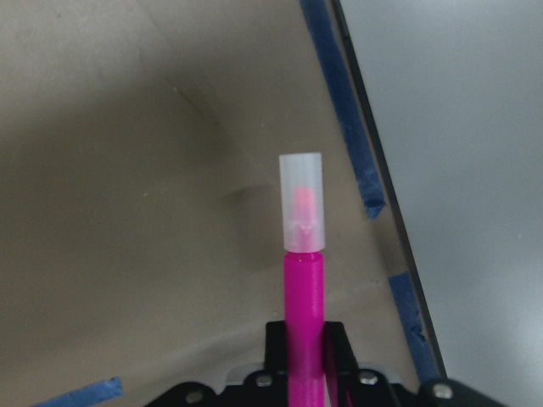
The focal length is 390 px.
From where this photo was taken, how far away is the surface at <184, 322>? No need to be exact.
approximately 18 centimetres
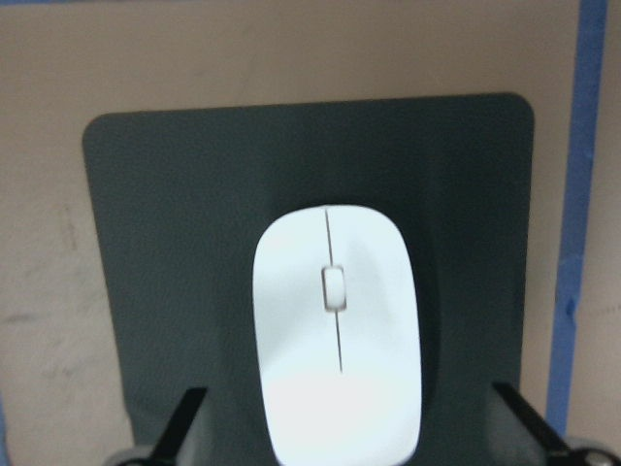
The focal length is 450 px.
From where this photo was taken, how far away is the surface at <415, 379>? No need to be exact.
approximately 16 centimetres
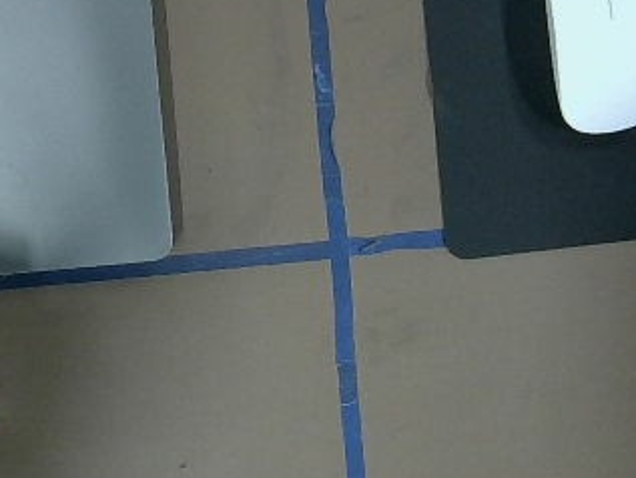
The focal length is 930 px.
From where this photo was taken, how far away is the surface at <71, 23>? No need to be exact.
approximately 47 centimetres
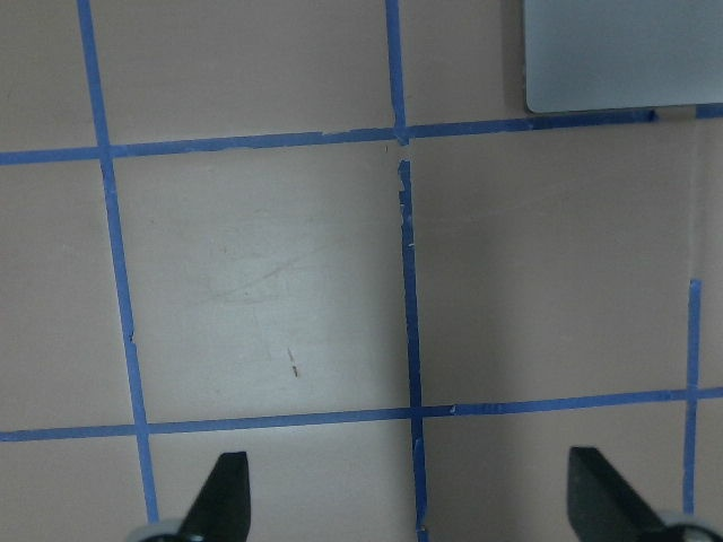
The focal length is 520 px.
From where this photo was taken, how far away is the surface at <320, 357>? No need to be exact.
approximately 44 centimetres
